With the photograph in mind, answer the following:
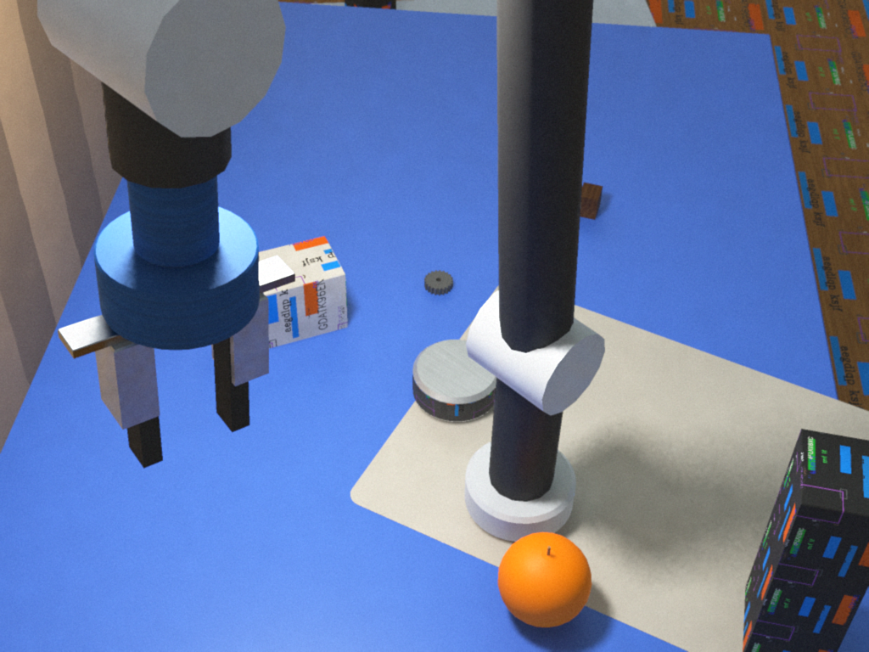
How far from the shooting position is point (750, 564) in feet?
3.544

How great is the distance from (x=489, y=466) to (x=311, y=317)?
267 millimetres

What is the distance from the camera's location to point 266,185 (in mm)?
1444

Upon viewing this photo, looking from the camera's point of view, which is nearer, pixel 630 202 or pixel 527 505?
pixel 527 505

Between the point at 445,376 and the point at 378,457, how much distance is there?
0.335 feet

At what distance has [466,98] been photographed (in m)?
1.579

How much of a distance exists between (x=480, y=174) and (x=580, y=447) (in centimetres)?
42.7

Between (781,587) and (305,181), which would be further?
(305,181)

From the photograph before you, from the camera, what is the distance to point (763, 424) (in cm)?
119.6

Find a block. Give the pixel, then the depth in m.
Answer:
(591, 200), 1.394 m

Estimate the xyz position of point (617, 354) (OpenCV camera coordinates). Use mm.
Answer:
(187, 29, 1259)

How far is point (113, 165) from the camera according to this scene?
1.901 feet

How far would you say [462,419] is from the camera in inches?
46.58

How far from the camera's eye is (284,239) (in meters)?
1.376

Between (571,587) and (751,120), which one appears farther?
(751,120)

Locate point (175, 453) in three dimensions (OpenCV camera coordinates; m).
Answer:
(-0.243, 0.120, 1.156)

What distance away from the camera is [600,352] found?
980mm

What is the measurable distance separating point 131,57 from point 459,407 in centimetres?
70.4
